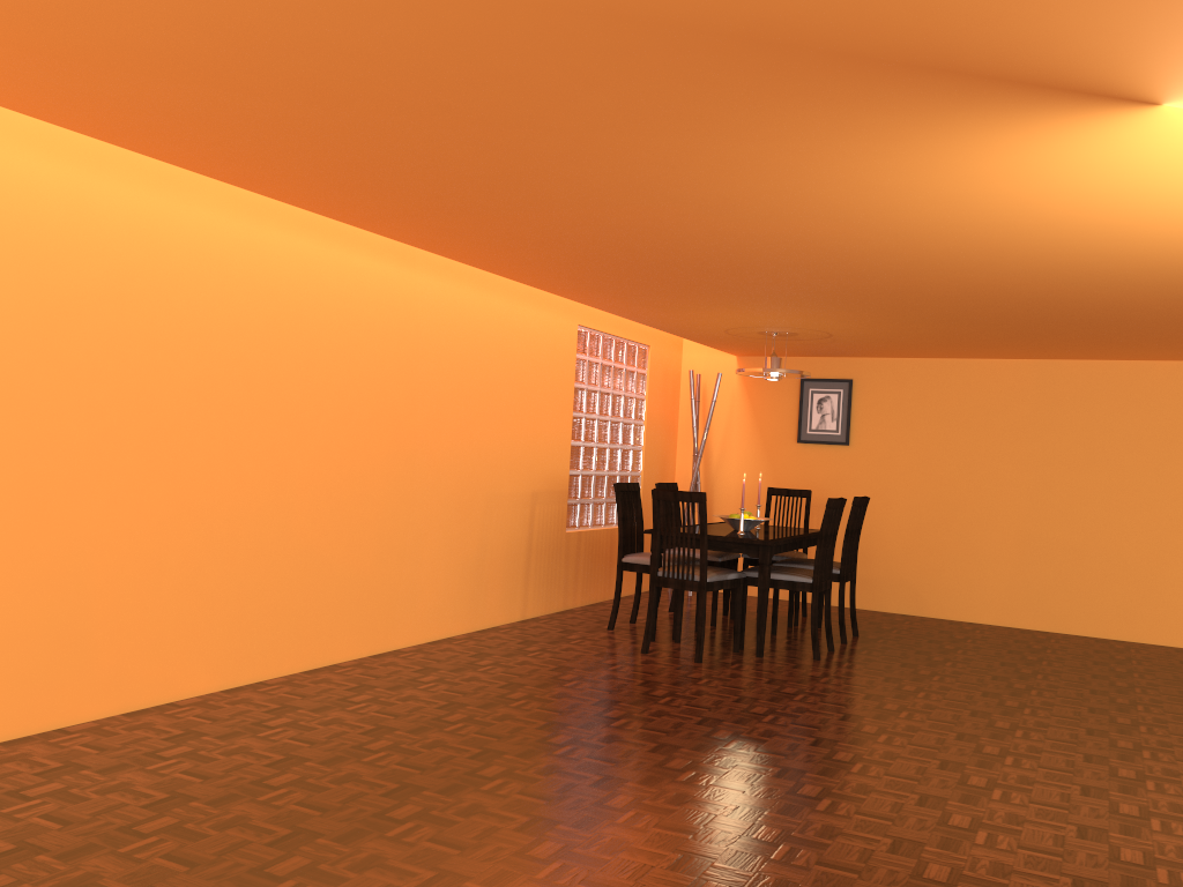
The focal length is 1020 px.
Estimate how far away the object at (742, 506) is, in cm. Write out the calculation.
Edge pixels: (744, 475), (741, 532)
Physical size ≈ 30.4 cm
Size in the image = √((744 - 741)² + (532 - 475)²) = 57 px
Depth = focal length · physical size / size in the image = 1020 · 30.4 / 57 = 544.0 cm
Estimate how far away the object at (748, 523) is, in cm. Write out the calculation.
Edge pixels: (715, 517), (768, 523)
Physical size ≈ 29.5 cm
Size in the image = √((768 - 715)² + (523 - 517)²) = 53 px
Depth = focal length · physical size / size in the image = 1020 · 29.5 / 53 = 567.7 cm
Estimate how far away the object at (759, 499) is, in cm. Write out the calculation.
Edge pixels: (759, 472), (758, 516)
Physical size ≈ 25.0 cm
Size in the image = √((759 - 758)² + (516 - 472)²) = 44 px
Depth = focal length · physical size / size in the image = 1020 · 25.0 / 44 = 579.5 cm
